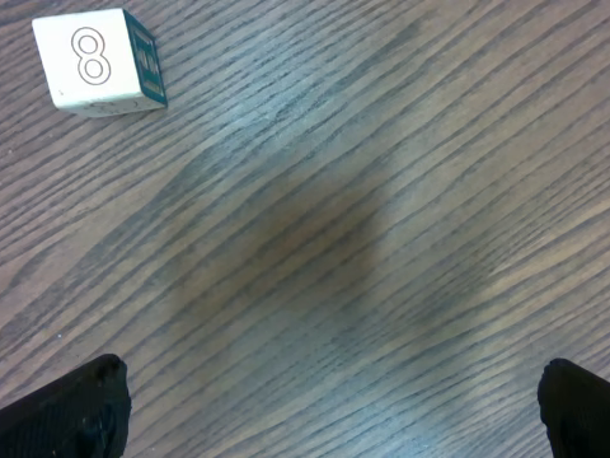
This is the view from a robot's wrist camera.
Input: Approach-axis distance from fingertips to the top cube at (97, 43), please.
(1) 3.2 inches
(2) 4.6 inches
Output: (1) 3.2 inches
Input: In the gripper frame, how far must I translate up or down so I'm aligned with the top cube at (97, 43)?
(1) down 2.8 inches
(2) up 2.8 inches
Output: (2) up 2.8 inches
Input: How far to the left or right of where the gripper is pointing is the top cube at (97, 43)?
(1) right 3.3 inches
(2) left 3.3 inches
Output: (2) left 3.3 inches
